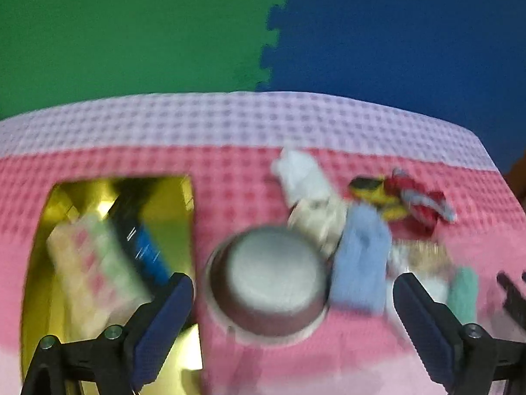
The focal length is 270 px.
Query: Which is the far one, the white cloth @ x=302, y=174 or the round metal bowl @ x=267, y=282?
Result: Looks like the white cloth.
